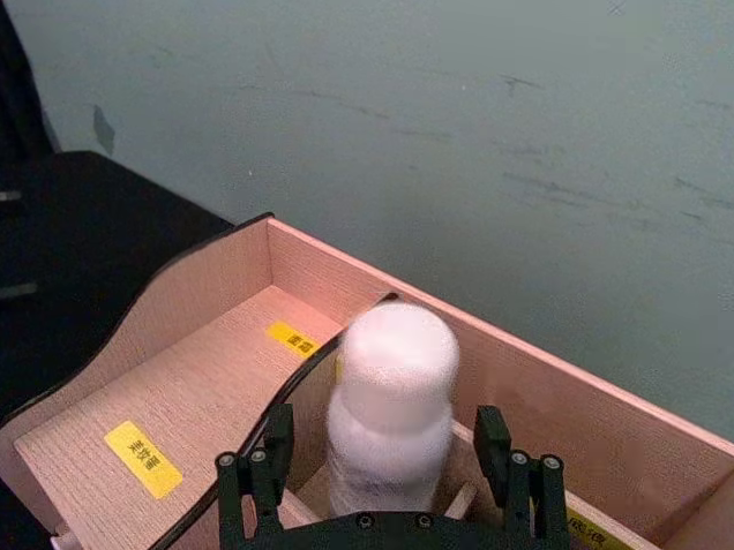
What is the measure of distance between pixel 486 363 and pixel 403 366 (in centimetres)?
11.5

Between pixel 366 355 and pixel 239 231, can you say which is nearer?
pixel 366 355

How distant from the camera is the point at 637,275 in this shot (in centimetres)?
28.9

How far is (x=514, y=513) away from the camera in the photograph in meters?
0.118

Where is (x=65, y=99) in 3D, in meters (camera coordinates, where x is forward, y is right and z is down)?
(0.709, -0.478, -0.278)

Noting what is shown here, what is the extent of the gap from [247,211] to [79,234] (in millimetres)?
198

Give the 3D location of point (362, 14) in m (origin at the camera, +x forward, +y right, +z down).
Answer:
(0.322, -0.003, -0.186)

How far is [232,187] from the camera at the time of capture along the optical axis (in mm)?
531

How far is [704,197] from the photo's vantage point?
247 mm

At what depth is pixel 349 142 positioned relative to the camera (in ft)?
1.270

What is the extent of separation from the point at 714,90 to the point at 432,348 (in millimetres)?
210

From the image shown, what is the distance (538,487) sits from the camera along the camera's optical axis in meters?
0.131

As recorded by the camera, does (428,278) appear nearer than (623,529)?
No

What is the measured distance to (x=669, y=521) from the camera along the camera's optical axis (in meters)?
0.204

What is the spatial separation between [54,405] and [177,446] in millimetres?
70

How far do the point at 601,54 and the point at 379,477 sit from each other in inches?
9.61

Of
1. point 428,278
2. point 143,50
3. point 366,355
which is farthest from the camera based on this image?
point 143,50

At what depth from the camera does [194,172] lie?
1.869ft

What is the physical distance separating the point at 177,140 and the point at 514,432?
51.2 centimetres

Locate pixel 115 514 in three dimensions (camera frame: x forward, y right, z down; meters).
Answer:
(0.196, -0.110, 0.105)

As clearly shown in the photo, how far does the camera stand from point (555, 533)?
11.3 cm

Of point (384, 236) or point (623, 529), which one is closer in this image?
point (623, 529)

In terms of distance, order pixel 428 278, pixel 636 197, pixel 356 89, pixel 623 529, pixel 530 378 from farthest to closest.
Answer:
pixel 428 278 > pixel 356 89 > pixel 636 197 > pixel 530 378 > pixel 623 529
